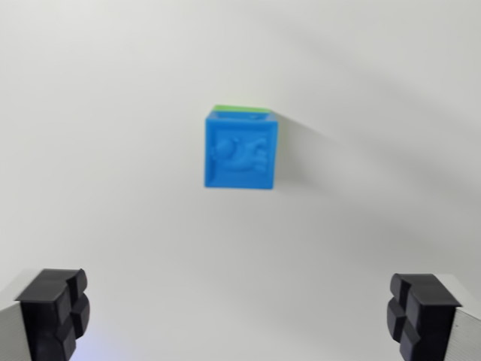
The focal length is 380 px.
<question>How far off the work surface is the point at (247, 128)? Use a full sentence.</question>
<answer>The point at (247, 128) is 101mm above the work surface.</answer>
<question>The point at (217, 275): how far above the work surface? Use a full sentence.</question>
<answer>Measured up from the work surface, the point at (217, 275) is at 0mm.</answer>
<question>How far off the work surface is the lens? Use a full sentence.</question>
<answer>The lens's height over the work surface is 382mm.</answer>
